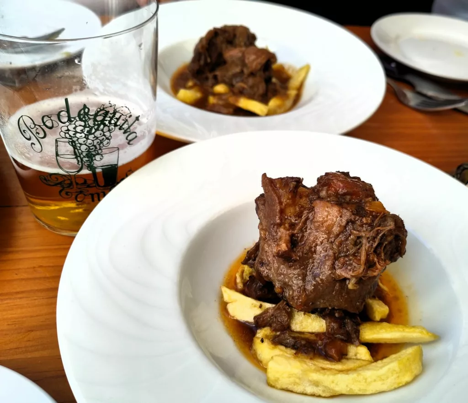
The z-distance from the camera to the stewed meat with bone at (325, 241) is three hundred forty-seven millimetres.
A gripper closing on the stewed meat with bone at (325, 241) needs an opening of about seventy-three millimetres.
